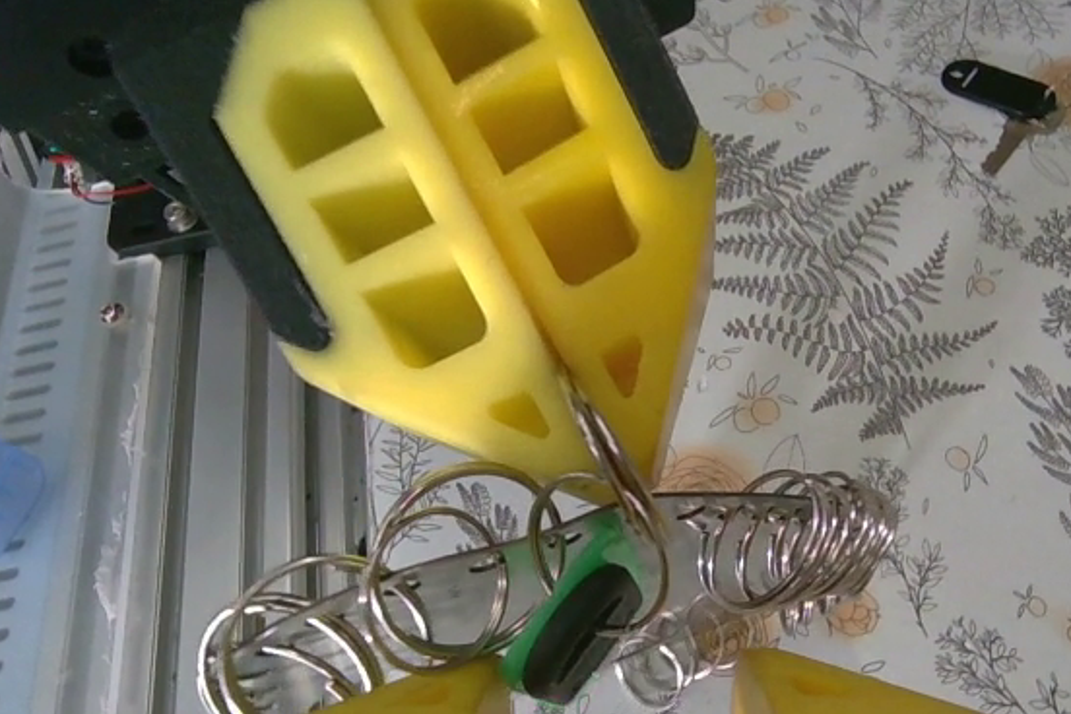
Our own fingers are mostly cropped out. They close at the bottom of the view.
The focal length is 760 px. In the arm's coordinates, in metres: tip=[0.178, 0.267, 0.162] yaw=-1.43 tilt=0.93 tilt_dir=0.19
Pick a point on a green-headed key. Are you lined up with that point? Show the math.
Green-headed key: at (579, 614)
Where the gripper would land, going straight down: (622, 687)
Error right in the image ≈ -0.004 m
Error up in the image ≈ 0.007 m
Image right, in the arm's axes = (cos(yaw), sin(yaw)) = (cos(-1.43), sin(-1.43)) = (0.140, -0.990)
Image up, in the arm's axes = (-sin(yaw), cos(yaw)) = (0.990, 0.140)
Move = error right × image right + error up × image up = -0.004 × (0.140, -0.990) + 0.007 × (0.990, 0.140) = (0.006, 0.005) m
New position = tip + move = (0.178, 0.267) + (0.006, 0.005) = (0.184, 0.272) m
Distance to move = √(0.006² + 0.005²) = 0.008 m
Lined up (within 0.02 m)? 0.008 < 0.02, so yes
